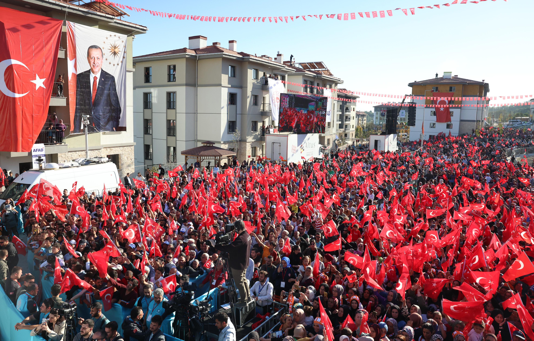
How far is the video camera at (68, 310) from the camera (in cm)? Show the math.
Edges: (58, 310), (76, 310)
Real size ≈ 25.5 cm
Size in pixels = 76 - 58 = 18 px
Focal length ≈ 400 px
Depth = focal length · real size / size in pixels = 400 · 25.5 / 18 = 566.7 cm
